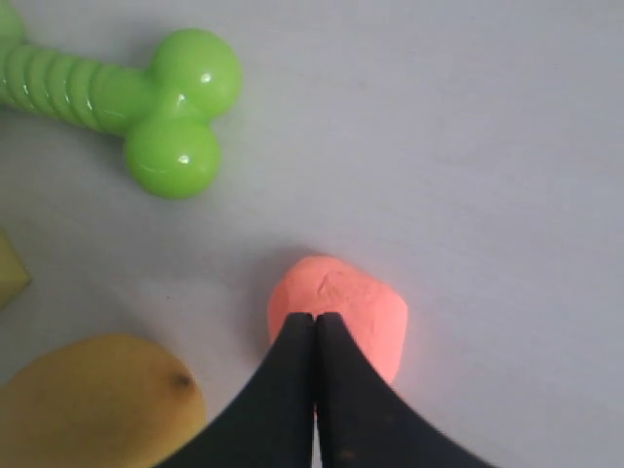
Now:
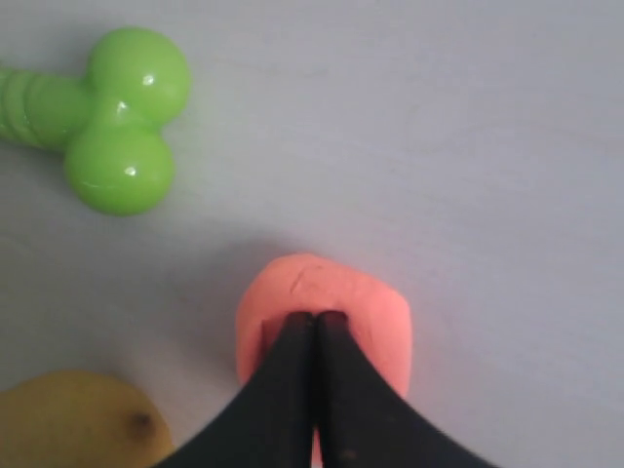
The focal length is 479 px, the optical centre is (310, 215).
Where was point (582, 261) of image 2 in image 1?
[588, 270]
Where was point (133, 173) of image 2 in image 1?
[185, 161]
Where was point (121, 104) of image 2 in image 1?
[181, 98]
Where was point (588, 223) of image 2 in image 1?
[596, 236]
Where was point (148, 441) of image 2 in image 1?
[188, 400]
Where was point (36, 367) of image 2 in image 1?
[76, 332]
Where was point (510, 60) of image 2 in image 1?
[536, 84]
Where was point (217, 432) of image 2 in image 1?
on the gripper
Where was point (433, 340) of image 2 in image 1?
[447, 332]
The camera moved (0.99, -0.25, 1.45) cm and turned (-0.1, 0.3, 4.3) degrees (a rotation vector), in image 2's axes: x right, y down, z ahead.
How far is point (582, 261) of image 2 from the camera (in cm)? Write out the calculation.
In image 1: (588, 270)
Lens distortion: small
Corrected for the turn = (588, 270) rotated by (0.1, -0.3, -4.3) degrees = (588, 248)
Parallax in y = 248 - 261 = -13 px
Pixels from centre = 248 - 215 = 33 px
Depth = (focal length * move down - pixels from centre * move ahead) / parallax = (479 * (-0.25) - 33 * 1.45) / (-13) = (-119.75 - 47.85) / (-13) = -167.6 / (-13) = 12.9 cm
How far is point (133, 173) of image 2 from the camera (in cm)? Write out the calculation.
In image 1: (185, 161)
Lens distortion: small
Corrected for the turn = (185, 161) rotated by (0.1, -0.3, -4.3) degrees = (179, 170)
Parallax in x = 179 - 133 = 46 px
Pixels from centre = 179 - 310 = -131 px
Depth = (focal length * move right - pixels from centre * move ahead) / parallax = (479 * 0.99 - (-131) * 1.45) / 46 = (474.21 - (-189.95)) / 46 = 664.16 / 46 = 14.4 cm
